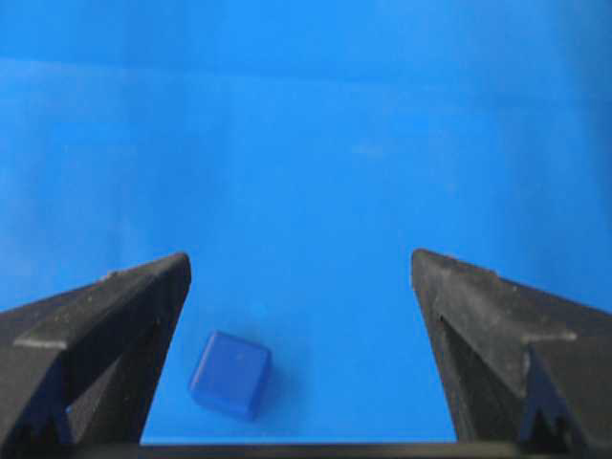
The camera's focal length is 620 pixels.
### How much distance separates the camera from point (142, 272)? [inches] Roughly is fine.
5

### How much distance separates the camera from the block seen at (229, 375)? [inches] Roughly is fine.
15

### How much distance separates the camera from point (305, 173)? [inches] Roughly is fine.
19

